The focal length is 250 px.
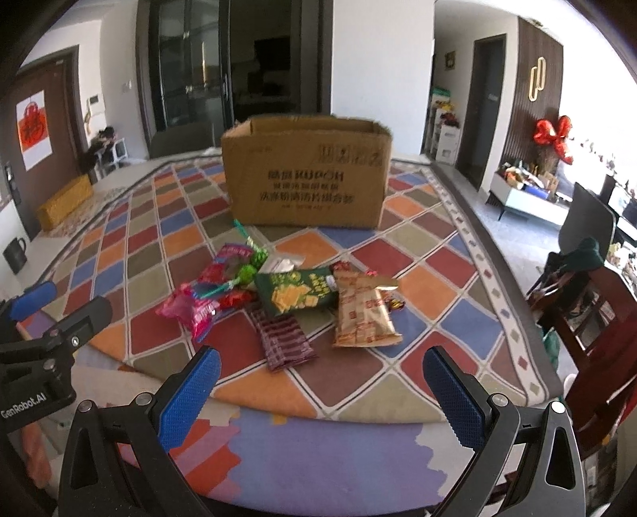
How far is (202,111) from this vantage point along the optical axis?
4.654 feet

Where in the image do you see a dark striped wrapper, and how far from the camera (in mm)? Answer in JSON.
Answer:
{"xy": [285, 338], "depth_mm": 223}

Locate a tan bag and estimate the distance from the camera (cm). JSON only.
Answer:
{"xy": [364, 314], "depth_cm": 22.1}

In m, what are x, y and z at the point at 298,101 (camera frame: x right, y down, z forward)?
(-0.170, -1.248, 1.451)

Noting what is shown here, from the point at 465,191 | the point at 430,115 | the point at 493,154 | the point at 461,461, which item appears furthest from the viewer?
the point at 430,115

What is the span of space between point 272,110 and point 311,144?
3.517 metres

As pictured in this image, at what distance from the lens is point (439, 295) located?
27.8 cm

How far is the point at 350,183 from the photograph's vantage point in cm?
31.6

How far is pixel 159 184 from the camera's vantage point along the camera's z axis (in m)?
0.564

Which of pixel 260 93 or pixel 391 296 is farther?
pixel 260 93

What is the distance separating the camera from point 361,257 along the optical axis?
32.7 centimetres

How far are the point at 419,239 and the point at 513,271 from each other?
5.420 feet

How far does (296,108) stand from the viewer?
150.5 cm

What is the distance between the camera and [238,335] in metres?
0.236

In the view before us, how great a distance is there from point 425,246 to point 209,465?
38.1 cm

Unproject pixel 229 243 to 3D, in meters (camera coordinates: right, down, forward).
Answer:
(-0.130, -0.043, 0.327)

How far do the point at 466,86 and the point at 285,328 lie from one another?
3.898 meters

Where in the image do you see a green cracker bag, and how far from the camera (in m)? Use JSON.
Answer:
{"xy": [297, 292], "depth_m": 0.243}

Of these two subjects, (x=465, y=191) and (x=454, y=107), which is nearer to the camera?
(x=465, y=191)

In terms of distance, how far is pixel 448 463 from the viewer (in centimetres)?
13.9
